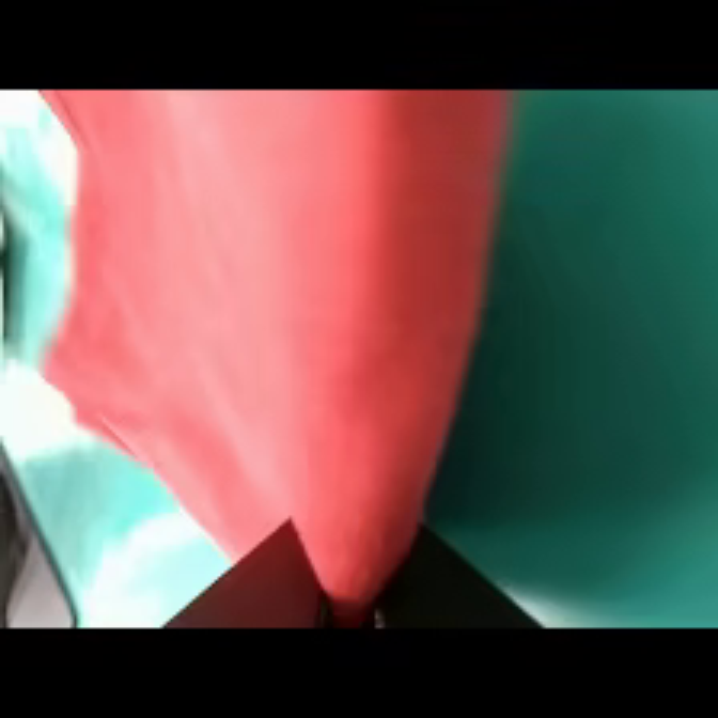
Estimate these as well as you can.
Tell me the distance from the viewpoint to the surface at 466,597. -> 11.5 cm
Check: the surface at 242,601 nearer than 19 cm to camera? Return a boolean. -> true
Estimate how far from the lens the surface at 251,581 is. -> 11.7 cm
